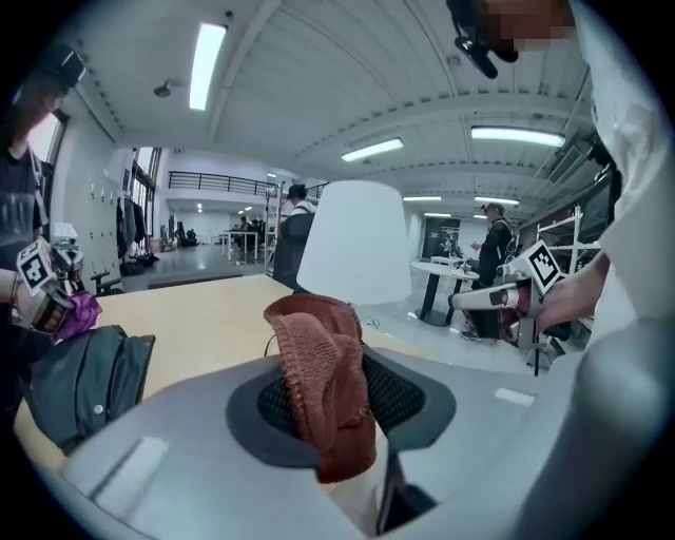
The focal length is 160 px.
How far off is pixel (x=444, y=161) from pixel (x=251, y=145) in feet? Just the number. 13.6
How far off is pixel (x=427, y=319) from pixel (x=461, y=317) in feet? Just the number. 2.3
How far off is pixel (x=267, y=143) from pixel (x=283, y=256) in feet? Just the number. 10.8
How far does pixel (x=461, y=317) lie from the point of view of this shot in feet? Just the number. 6.8
If I'm looking through this camera, how far away is pixel (x=283, y=256) in feet? Just the number. 3.0
By what amount is pixel (x=444, y=161) deeper than pixel (x=427, y=319) in feet? Just the number. 2.0
Can you see whether pixel (x=251, y=145) or pixel (x=400, y=226) is farther from the camera? pixel (x=251, y=145)
Give me the depth of pixel (x=267, y=143). I need it in feet. Just the number. 8.8
